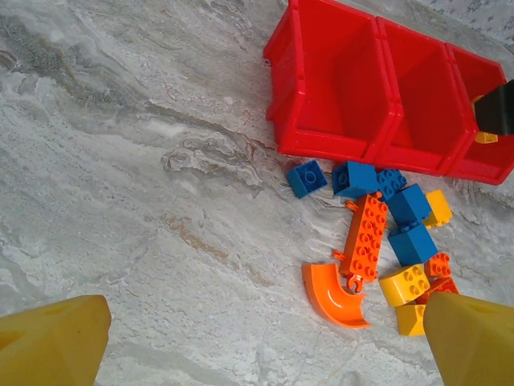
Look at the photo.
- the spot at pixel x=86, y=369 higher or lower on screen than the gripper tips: Lower
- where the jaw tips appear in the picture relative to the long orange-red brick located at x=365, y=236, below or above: Below
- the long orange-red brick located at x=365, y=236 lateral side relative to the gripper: Right
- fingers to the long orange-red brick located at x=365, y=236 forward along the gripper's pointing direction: 22.3cm
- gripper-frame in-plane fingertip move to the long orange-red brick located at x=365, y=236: Right: 11.1cm and down: 12.0cm
